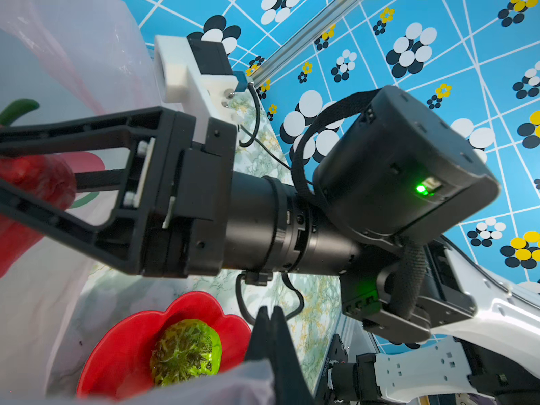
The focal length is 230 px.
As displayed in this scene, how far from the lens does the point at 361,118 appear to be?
0.11 metres

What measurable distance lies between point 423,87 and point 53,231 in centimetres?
73.6

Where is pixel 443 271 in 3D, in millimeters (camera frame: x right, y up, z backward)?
(128, -47, -171)

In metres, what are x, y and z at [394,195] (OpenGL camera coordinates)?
(0.058, 0.003, -0.106)

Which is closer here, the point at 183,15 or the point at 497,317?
the point at 497,317

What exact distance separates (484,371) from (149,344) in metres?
0.41

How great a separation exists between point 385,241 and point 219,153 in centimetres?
9.8

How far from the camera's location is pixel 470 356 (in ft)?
1.04

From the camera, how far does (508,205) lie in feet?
1.84

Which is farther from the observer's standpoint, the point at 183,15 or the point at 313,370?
the point at 313,370

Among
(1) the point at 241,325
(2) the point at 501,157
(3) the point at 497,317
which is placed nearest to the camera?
(3) the point at 497,317

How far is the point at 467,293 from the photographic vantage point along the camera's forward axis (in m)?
0.17

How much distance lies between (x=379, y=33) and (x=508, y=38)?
26.6 cm

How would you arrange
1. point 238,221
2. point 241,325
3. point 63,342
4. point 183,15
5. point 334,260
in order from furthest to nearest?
point 183,15
point 241,325
point 63,342
point 334,260
point 238,221

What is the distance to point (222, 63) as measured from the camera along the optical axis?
0.15m

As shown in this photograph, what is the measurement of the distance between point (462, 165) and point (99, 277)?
0.33 meters

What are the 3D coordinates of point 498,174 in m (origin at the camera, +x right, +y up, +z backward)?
(0.556, 0.064, -0.552)

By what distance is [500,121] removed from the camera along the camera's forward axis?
0.52 meters

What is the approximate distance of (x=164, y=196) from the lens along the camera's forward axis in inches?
3.42

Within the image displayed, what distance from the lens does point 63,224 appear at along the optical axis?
8.2cm

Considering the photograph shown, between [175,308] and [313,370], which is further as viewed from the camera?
[313,370]

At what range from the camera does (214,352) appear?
26.5 centimetres
